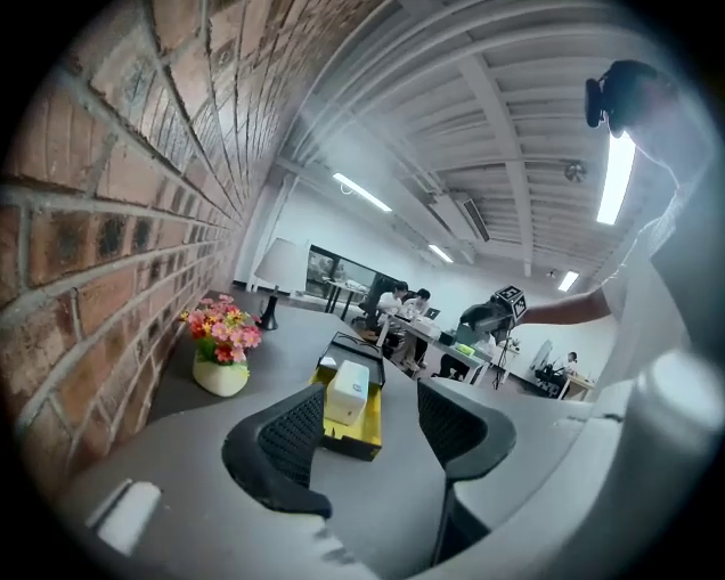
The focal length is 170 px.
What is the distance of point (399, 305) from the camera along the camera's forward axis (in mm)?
2289

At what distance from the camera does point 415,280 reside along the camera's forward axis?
479.8 centimetres

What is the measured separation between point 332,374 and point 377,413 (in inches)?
6.49

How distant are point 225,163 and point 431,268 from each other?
4903mm

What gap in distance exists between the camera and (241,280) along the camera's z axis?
289.0 cm

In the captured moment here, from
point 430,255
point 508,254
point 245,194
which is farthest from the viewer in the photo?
point 430,255

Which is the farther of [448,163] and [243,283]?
[243,283]

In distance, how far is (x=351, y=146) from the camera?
1799mm

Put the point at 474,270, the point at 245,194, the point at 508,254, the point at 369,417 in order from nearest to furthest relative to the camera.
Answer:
1. the point at 369,417
2. the point at 245,194
3. the point at 508,254
4. the point at 474,270

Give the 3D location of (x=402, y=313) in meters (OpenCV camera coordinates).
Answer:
(0.478, 0.284, 1.994)

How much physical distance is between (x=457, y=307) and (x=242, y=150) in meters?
4.634

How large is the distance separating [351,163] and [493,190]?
85.16 inches

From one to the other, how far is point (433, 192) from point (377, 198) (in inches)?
34.08

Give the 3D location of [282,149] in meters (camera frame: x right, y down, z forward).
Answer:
(-1.288, -2.253, 2.167)

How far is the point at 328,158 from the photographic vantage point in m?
2.488

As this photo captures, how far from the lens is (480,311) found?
1.512 feet

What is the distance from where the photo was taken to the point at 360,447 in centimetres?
26.0

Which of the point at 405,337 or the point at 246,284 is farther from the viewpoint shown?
the point at 246,284

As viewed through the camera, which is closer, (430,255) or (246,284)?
(246,284)

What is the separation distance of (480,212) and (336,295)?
3.071 meters

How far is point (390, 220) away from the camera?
11.844ft

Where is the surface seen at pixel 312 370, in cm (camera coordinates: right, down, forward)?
(-15.6, 25.6, 50.3)

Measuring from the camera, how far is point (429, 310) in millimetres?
1975
